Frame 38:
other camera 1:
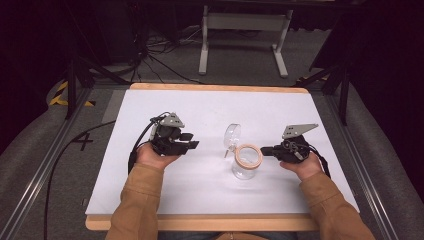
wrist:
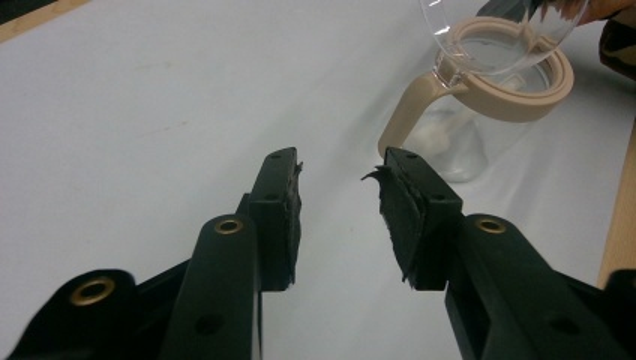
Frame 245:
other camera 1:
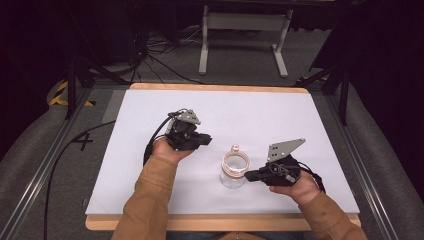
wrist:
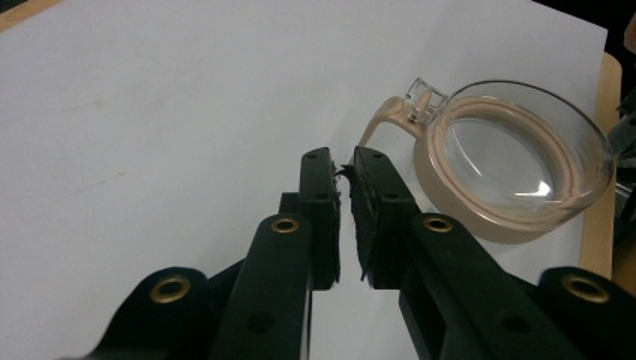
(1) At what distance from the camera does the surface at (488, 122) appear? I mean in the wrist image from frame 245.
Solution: I'd say 175 mm.
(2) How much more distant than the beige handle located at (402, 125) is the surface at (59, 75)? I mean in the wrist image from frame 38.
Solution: 65 mm more distance.
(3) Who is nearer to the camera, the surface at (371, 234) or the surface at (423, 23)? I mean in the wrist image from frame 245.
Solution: Pretty sure it's the surface at (371, 234).
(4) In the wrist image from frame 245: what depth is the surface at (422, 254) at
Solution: 69 mm.
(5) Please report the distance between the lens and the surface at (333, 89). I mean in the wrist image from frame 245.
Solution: Maybe 299 mm.
